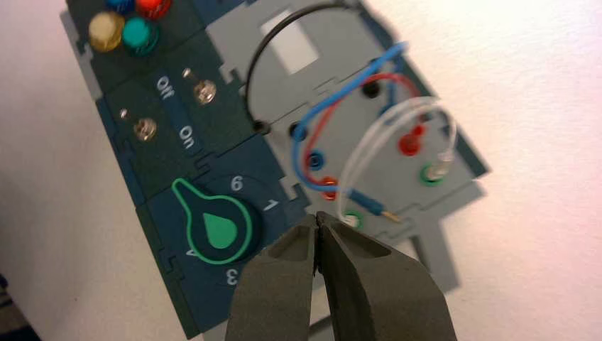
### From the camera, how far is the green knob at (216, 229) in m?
~0.179 meters

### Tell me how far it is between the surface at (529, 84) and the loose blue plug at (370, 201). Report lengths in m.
~0.202 meters

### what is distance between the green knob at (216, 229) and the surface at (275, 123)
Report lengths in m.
~0.078 meters

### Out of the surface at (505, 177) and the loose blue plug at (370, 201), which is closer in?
the loose blue plug at (370, 201)

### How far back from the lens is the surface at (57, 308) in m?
~0.311 meters

